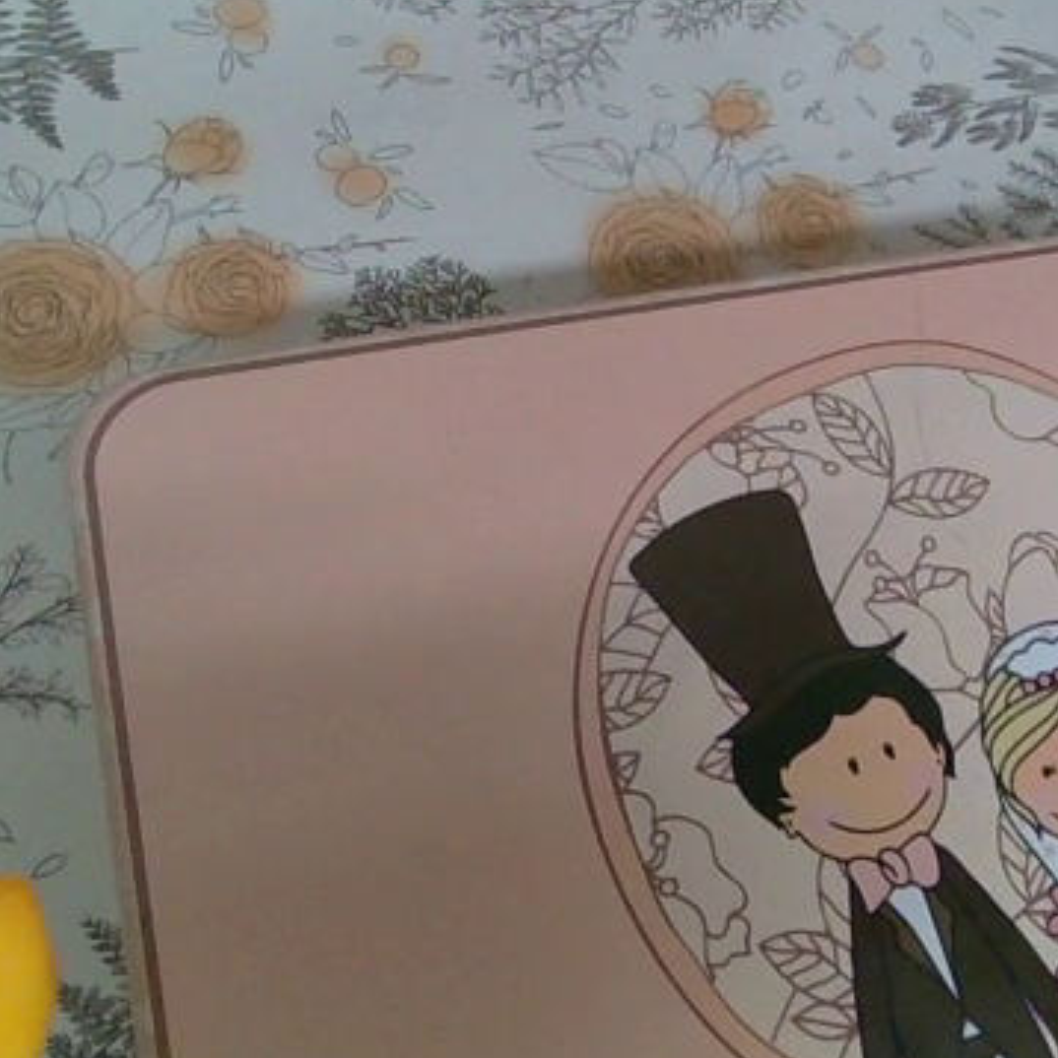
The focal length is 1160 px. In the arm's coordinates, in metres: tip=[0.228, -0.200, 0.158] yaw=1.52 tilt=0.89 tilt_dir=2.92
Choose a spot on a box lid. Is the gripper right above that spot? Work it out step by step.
Box lid: pixel (382, 769)
Where the gripper would land: (526, 959)
Gap right in the picture: about -0.020 m
Gap up in the picture: about 0.024 m
Picture right, in the arm's axes = (cos(yaw), sin(yaw)) = (cos(1.52), sin(1.52)) = (0.051, 0.999)
Picture up, in the arm's axes = (-sin(yaw), cos(yaw)) = (-0.999, 0.051)
Move = gap right * picture right + gap up * picture up = -0.020 * (0.051, 0.999) + 0.024 * (-0.999, 0.051) = (-0.025, -0.019) m
Target = tip + move = (0.228, -0.200) + (-0.025, -0.019) = (0.203, -0.219) m
Length of the move = sqrt((-0.025)^2 + (-0.019)^2) = 0.031 m
Lined up (within 0.02 m)? 0.031 >= 0.02, so no
